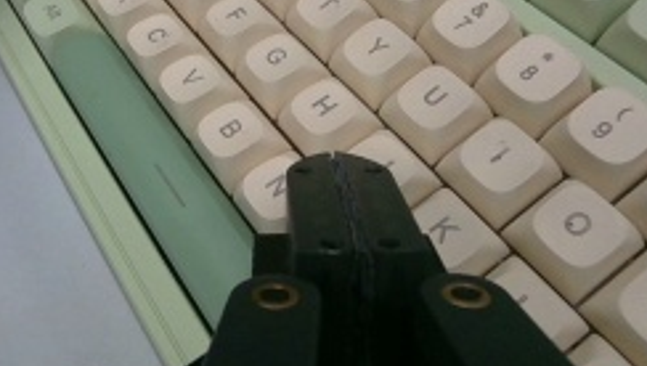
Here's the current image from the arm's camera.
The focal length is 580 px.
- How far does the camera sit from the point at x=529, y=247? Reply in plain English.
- Its depth is about 4.3 in.
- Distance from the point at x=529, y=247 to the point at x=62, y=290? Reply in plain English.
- They're about 4.4 in apart.
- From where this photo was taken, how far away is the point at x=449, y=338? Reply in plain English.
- It's about 2.5 in away.
